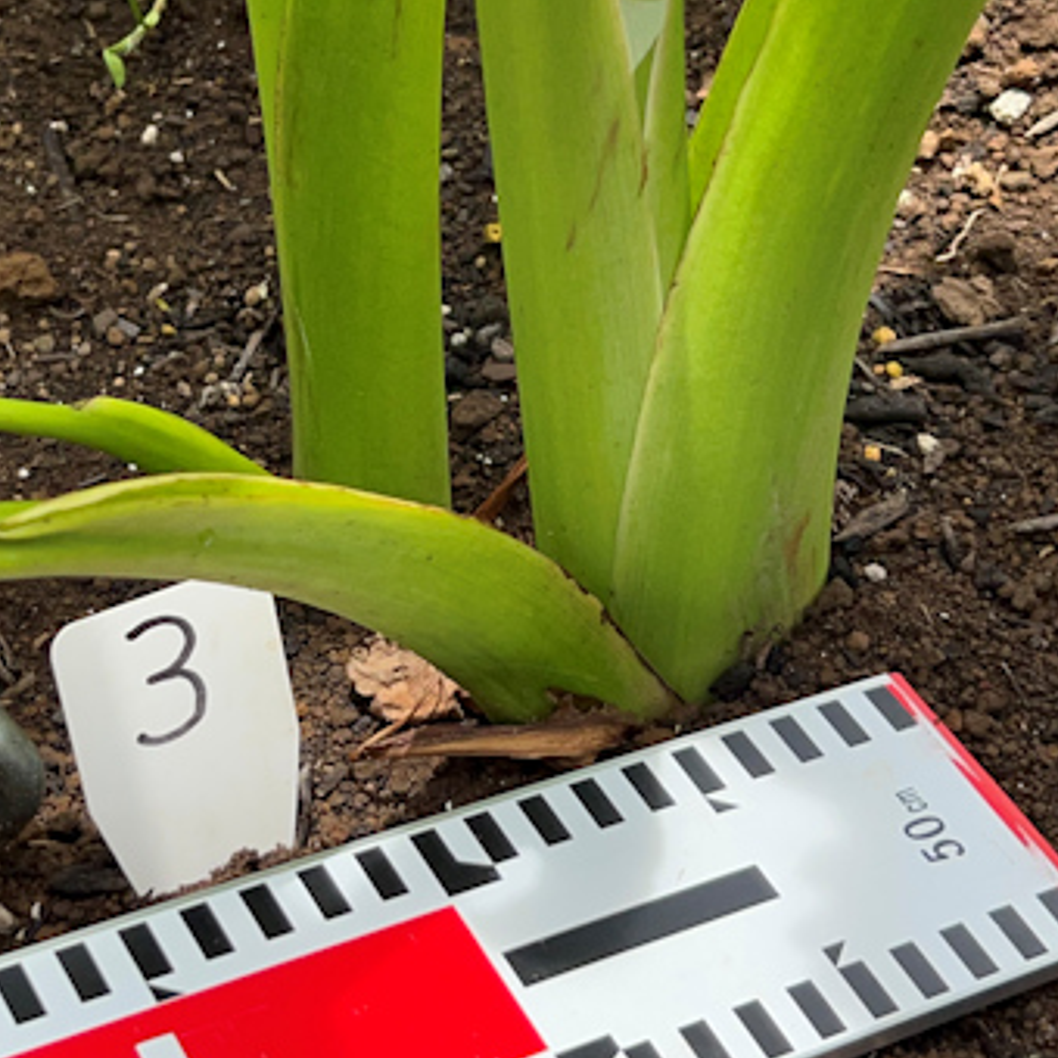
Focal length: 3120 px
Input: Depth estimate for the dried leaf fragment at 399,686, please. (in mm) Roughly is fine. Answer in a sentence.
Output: The dried leaf fragment at 399,686 sits about 584 mm away.
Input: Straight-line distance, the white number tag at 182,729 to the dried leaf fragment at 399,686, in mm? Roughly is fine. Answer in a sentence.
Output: That's roughly 54 mm.
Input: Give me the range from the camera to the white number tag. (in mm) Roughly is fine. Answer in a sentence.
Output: It's about 547 mm away.
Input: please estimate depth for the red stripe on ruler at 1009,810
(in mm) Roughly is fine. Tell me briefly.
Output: Around 556 mm.
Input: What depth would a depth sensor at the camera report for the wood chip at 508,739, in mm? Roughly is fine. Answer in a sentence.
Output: It's 559 mm away.
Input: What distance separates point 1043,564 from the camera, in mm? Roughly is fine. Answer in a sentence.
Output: It's 600 mm away.
